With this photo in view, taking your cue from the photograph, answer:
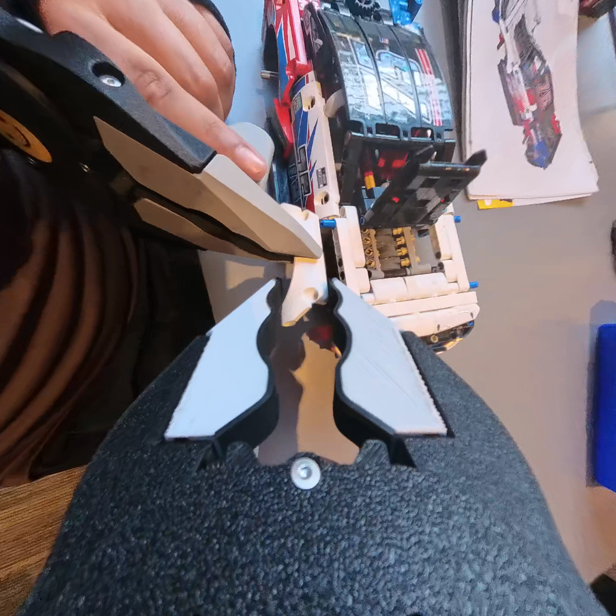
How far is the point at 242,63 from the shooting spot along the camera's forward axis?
0.21 meters

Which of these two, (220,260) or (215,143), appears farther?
(220,260)

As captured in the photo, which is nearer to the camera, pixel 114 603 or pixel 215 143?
pixel 114 603

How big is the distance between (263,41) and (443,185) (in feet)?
0.63

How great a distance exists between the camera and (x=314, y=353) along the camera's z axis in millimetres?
213

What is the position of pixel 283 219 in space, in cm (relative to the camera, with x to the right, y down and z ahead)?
(-1.1, -4.1, 12.1)

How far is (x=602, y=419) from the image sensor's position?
298mm

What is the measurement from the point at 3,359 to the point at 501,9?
1.677ft

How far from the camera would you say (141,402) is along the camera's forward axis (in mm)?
69

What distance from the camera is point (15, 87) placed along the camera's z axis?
8.9 centimetres

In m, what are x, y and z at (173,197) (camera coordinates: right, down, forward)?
(-0.062, -0.051, 0.119)

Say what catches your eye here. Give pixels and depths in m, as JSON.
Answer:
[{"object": "Lego race car", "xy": [383, 100], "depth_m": 0.148}, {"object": "blue bin", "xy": [605, 400], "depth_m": 0.296}, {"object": "instruction booklet", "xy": [526, 100], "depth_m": 0.292}, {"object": "grey table", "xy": [533, 333], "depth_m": 0.286}]

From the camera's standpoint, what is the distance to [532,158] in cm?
29.5

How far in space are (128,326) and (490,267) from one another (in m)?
0.37

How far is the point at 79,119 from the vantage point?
0.321ft

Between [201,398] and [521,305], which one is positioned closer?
[201,398]

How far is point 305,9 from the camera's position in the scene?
0.16 m

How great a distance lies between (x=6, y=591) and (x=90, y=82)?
1199mm
